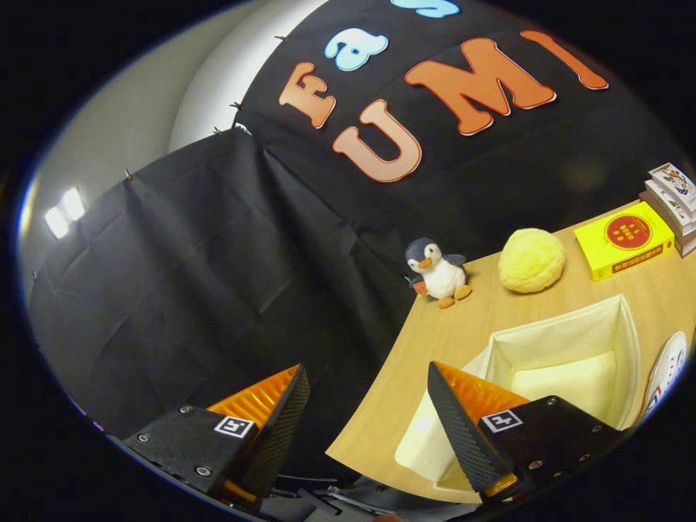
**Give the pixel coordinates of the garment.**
I'd need a view that shows the garment, and this one doesn't.

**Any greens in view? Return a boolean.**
False

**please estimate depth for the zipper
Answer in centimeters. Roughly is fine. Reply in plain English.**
I can't spot any zipper.

